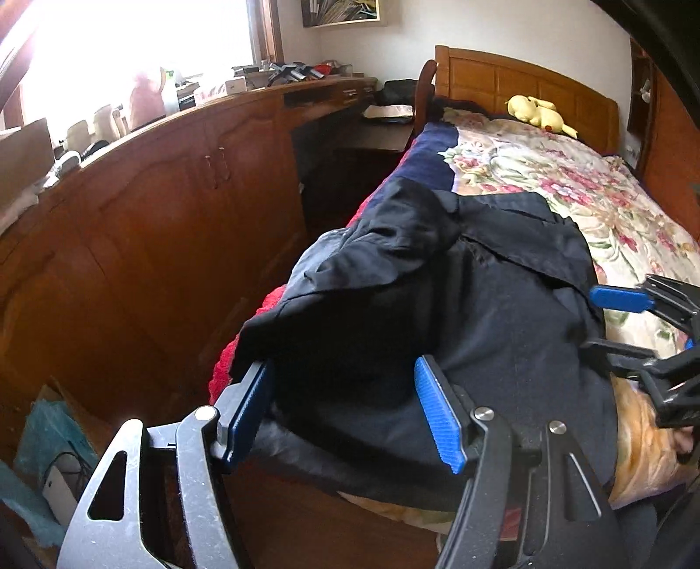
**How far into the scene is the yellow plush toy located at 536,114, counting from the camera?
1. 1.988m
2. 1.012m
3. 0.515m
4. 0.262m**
2

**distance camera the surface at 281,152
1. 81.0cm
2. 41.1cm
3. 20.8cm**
1

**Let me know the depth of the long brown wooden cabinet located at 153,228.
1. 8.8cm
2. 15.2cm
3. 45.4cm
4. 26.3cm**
3

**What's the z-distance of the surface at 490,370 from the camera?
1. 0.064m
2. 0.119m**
2

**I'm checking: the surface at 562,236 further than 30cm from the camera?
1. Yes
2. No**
2

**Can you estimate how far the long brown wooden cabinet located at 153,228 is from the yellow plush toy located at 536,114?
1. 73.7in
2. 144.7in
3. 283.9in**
1

